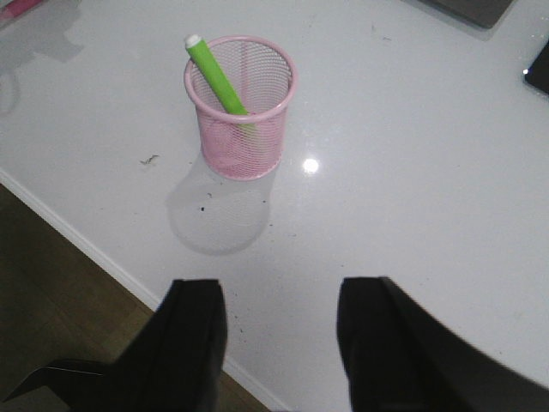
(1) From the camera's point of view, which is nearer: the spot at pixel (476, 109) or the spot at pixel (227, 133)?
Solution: That would be the spot at pixel (227, 133).
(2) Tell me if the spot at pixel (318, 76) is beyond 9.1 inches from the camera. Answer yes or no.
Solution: yes
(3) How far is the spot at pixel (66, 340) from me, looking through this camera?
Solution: The depth is 40 inches.
